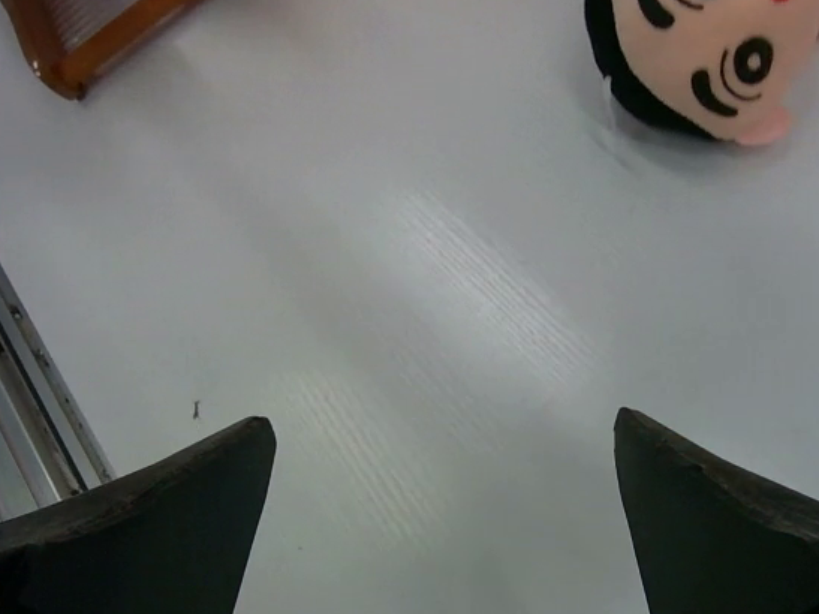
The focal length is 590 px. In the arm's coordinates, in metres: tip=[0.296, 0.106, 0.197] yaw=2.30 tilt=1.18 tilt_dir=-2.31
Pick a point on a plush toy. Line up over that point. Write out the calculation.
Plush toy: at (701, 62)
Where the gripper would land: (535, 479)
Error right in the image: about 0.096 m
Error up in the image: about 0.175 m
Image right, in the arm's axes = (cos(yaw), sin(yaw)) = (cos(2.30), sin(2.30)) = (-0.666, 0.746)
Image up, in the arm's axes = (-sin(yaw), cos(yaw)) = (-0.746, -0.666)
Move = error right * image right + error up * image up = 0.096 * (-0.666, 0.746) + 0.175 * (-0.746, -0.666) = (-0.194, -0.045) m
Goal = tip + move = (0.296, 0.106) + (-0.194, -0.045) = (0.102, 0.061) m
Length of the move = sqrt((-0.194)^2 + (-0.045)^2) = 0.199 m
Lined up to begin with (within 0.02 m)? 0.199 >= 0.02, so no
